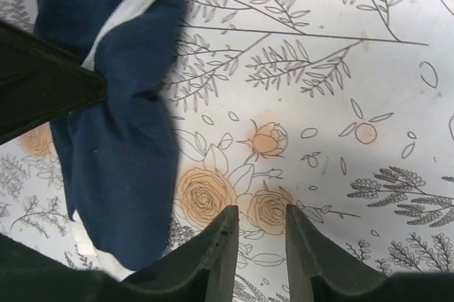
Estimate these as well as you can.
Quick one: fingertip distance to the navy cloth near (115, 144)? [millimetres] 93 mm
